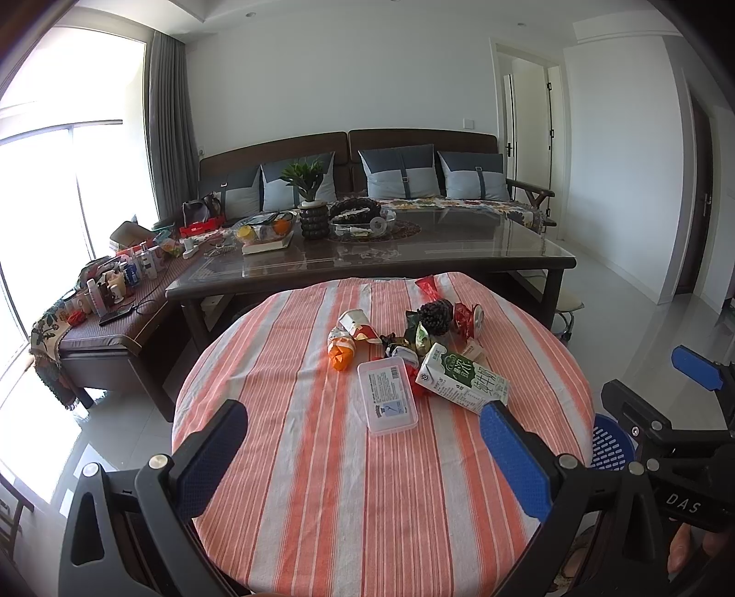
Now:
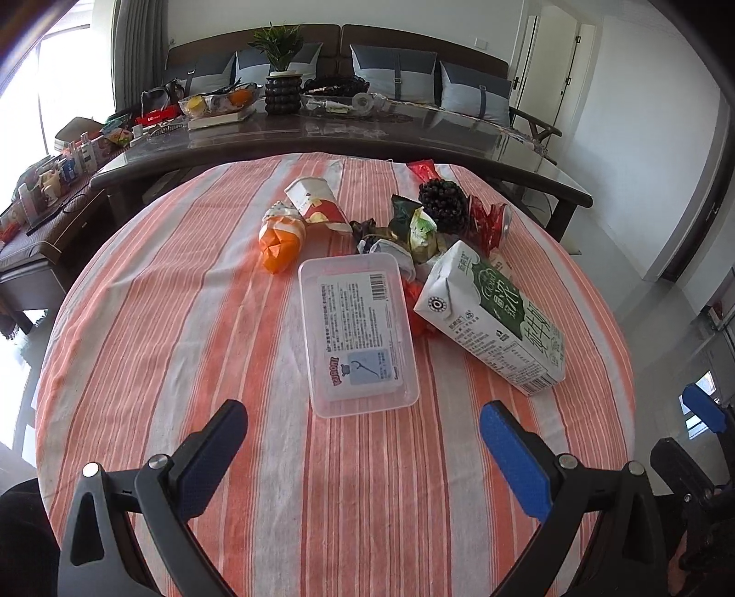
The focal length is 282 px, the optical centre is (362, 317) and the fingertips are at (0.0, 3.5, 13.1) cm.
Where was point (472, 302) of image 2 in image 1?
[440, 373]
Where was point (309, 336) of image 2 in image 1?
[365, 400]
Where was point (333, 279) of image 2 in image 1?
[373, 371]
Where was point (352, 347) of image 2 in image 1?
[385, 400]
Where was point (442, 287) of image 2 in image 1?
[424, 369]
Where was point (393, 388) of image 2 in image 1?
[405, 417]
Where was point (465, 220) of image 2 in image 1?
[446, 325]
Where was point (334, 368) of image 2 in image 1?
[377, 410]
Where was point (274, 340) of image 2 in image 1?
[345, 406]
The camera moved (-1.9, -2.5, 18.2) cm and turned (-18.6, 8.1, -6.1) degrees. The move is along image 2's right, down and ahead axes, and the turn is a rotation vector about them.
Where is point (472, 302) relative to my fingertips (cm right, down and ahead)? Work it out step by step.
In image 1: (440, 373)
Lens distortion: small
Without the rotation = (440, 373) rotated by (18.6, -8.1, 6.1) degrees = (396, 286)
Shift in x = 396 - 472 = -76 px
Pixels from centre = 396 - 362 = 34 px
Depth = (focal length · move right - pixels from centre · move ahead) / shift = (282 · (-1.9) - 34 · 18.2) / (-76) = (-535.8 - 618.8) / (-76) = -1154.6 / (-76) = 15.2 cm
Right of the camera ≈ 6.3 cm
Down from the camera ≈ -0.8 cm
Offset = (right, down, depth) - fingertips = (6.3, -0.8, 15.2) - (0.0, 3.5, 13.1) = (6.3, -4.3, 2.1) cm
Between the fingers? no
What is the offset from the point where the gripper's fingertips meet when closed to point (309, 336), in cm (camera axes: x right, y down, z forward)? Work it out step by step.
In image 1: (365, 400)
Lens distortion: too large to triangulate
Depth by eye ≈ 14.5 cm
Right of the camera = (x - centre x) · depth / focal length = (309 - 362) · 14.5 / 282 = -2.7 cm
Down from the camera = (y - centre y) · depth / focal length = (336 - 317) · 14.5 / 282 = 1.0 cm
Offset = (right, down, depth) - fingertips = (-2.7, 1.0, 14.5) - (0.0, 3.5, 13.1) = (-2.7, -2.5, 1.4) cm
Between the fingers? no
